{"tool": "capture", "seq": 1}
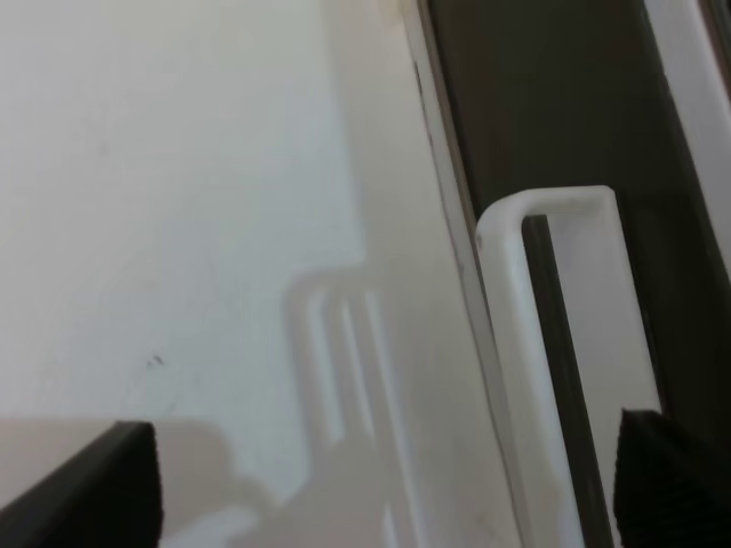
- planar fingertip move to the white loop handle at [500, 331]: 0.02 metres to the right, 0.01 metres up
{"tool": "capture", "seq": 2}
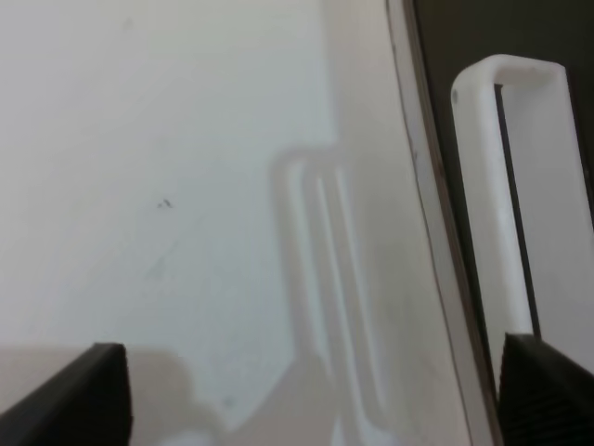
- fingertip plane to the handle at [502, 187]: 0.02 metres
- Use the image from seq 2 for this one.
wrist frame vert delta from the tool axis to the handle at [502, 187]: 0.03 metres up
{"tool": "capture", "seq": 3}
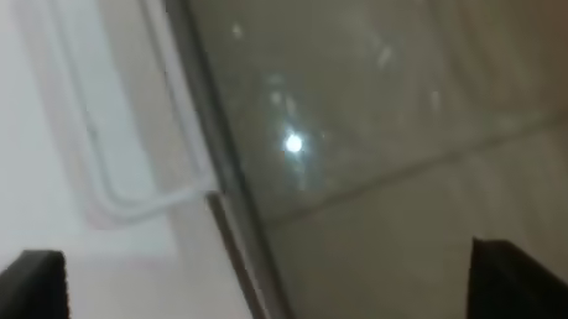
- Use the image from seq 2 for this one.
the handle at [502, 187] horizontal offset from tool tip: 0.04 metres to the right
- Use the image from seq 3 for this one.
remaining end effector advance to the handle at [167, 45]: 0.16 metres
